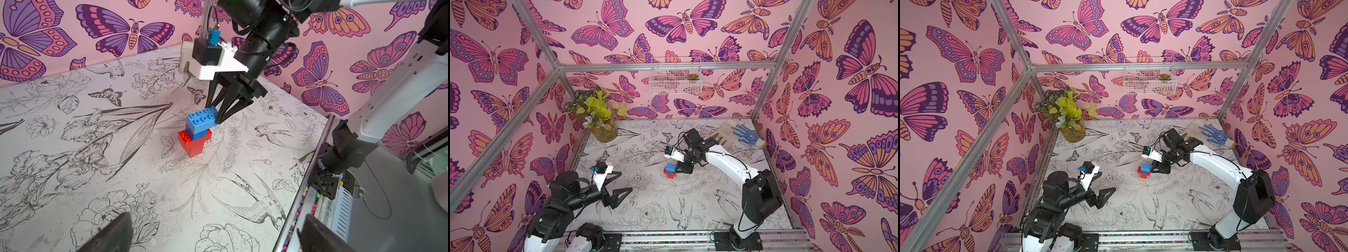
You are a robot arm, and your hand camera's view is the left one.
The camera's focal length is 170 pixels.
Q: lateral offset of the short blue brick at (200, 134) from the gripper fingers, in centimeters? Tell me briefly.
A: Best guess: 3.3 cm to the left.
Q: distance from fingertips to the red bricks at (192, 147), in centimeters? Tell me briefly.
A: Looks like 25.1 cm.
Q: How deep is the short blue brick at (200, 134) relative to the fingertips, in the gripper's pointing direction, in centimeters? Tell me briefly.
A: 22.4 cm from the fingertips.
